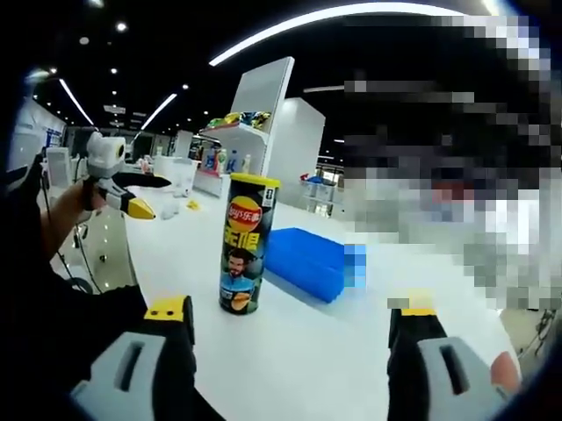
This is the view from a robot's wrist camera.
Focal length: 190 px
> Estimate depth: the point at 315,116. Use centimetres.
Depth: 352 cm.
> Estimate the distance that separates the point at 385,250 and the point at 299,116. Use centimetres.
roughly 312 cm
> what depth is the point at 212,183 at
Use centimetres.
Approximately 124 cm.
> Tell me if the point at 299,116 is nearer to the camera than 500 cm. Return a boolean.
true
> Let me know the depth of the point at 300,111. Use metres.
Somewhere near 3.16 m.
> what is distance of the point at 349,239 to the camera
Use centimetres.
Looks like 83 cm.
